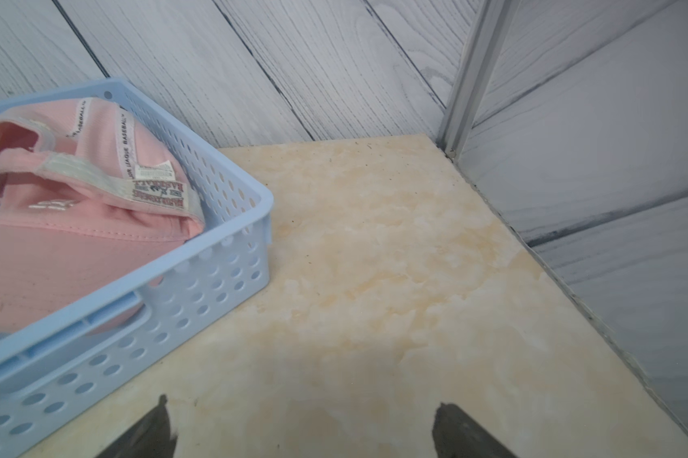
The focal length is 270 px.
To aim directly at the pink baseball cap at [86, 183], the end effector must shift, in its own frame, up.
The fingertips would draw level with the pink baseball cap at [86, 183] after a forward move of 12.3 centimeters.
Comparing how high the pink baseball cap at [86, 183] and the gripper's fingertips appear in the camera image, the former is higher.
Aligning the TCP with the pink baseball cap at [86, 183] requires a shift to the left.
